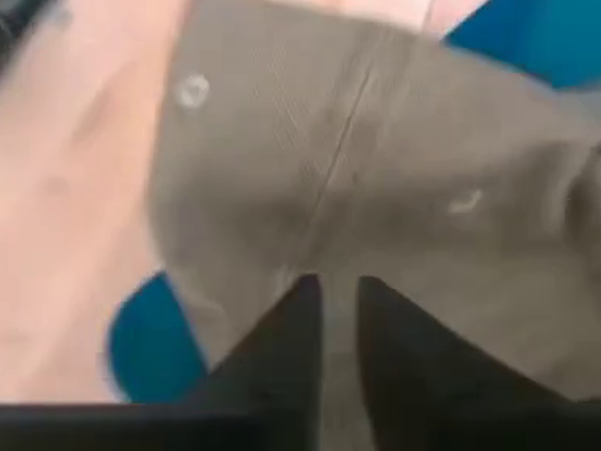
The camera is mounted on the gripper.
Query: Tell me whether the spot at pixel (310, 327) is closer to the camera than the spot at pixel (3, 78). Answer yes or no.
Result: Yes.
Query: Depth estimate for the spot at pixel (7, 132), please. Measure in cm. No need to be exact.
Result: ~24 centimeters.
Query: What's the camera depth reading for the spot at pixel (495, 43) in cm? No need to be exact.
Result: ~27 centimeters.
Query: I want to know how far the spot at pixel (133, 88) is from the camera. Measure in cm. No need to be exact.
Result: ~26 centimeters.
